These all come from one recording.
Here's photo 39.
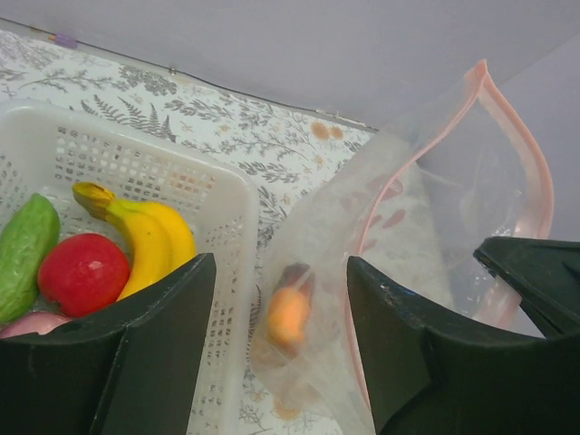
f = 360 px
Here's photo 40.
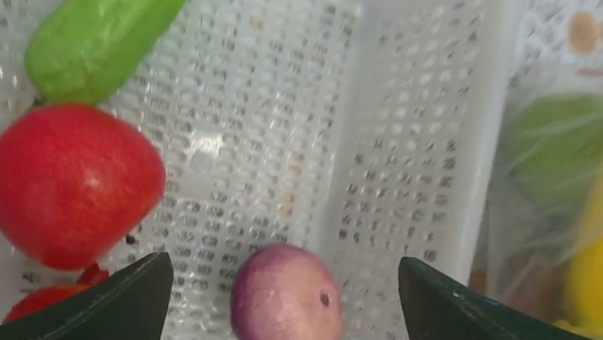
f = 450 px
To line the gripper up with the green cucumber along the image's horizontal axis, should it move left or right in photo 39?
left
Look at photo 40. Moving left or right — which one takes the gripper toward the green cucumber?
left
